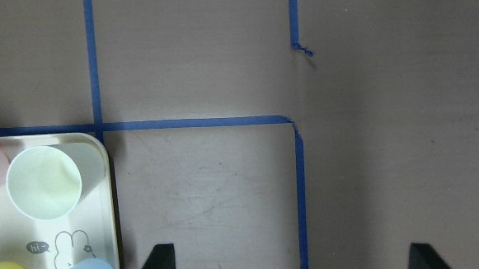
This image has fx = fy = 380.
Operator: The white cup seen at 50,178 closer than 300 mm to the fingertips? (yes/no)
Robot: no
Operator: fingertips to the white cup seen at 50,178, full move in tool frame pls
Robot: left by 276 mm; down by 56 mm; forward by 297 mm
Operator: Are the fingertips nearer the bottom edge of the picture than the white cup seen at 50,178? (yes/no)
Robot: yes
